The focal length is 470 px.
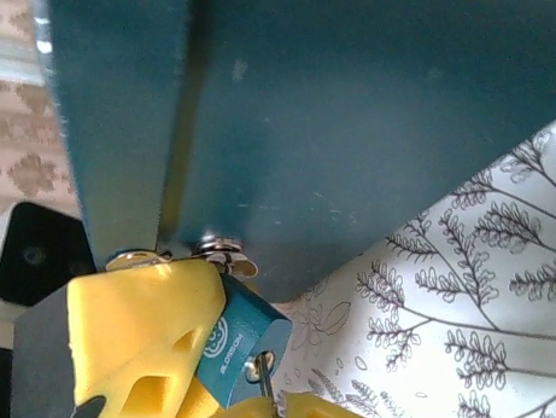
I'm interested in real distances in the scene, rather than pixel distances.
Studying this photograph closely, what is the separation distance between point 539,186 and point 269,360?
6.9 cm

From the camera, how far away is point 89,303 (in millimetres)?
108

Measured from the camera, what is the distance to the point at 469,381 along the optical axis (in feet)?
0.363

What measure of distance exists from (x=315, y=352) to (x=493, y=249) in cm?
9.2

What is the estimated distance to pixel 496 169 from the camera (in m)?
0.110

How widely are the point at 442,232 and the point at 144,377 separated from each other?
0.083 m

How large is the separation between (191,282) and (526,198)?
77 millimetres

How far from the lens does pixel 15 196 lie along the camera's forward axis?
718 millimetres

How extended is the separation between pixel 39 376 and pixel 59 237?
0.262 feet

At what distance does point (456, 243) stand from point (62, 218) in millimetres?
146

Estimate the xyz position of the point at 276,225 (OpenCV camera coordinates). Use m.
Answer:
(0.000, 0.004, 0.113)

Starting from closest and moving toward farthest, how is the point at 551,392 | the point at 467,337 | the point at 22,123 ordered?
1. the point at 551,392
2. the point at 467,337
3. the point at 22,123

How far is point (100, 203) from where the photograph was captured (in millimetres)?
92

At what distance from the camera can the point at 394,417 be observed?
13.4cm

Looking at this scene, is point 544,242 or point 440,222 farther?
point 440,222

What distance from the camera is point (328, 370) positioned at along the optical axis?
0.170m

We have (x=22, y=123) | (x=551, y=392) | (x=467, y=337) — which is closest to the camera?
(x=551, y=392)

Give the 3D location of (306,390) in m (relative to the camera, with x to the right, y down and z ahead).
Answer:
(0.011, 0.072, 0.183)

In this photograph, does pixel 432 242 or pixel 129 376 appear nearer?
pixel 129 376

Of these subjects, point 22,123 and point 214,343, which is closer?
point 214,343

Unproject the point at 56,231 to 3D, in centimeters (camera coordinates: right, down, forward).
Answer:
(-8.6, 0.9, 18.0)

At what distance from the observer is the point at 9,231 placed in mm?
167

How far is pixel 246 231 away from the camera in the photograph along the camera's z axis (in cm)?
11.5
